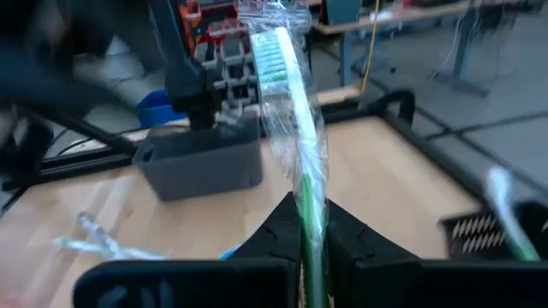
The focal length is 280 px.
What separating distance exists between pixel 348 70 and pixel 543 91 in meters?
1.66

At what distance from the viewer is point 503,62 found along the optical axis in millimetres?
3051

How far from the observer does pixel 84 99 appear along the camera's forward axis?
4.66 inches

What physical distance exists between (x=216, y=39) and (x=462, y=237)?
6.779 ft

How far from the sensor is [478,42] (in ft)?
8.28

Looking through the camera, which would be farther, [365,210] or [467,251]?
[365,210]

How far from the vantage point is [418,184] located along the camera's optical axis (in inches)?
15.65

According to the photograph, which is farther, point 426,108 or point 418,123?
point 426,108

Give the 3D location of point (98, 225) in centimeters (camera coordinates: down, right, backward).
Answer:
(10.3, -25.9, -40.2)

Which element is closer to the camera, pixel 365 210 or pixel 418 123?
pixel 365 210

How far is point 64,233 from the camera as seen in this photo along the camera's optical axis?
0.41 metres

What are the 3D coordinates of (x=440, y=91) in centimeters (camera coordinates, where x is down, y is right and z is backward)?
(-61.6, 160.3, -265.4)

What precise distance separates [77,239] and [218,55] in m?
1.84

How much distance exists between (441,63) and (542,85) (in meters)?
1.04

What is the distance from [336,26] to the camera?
1957 mm

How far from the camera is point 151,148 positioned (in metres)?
0.47

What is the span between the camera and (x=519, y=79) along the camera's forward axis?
8.571 feet

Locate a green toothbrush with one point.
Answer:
[294,128]
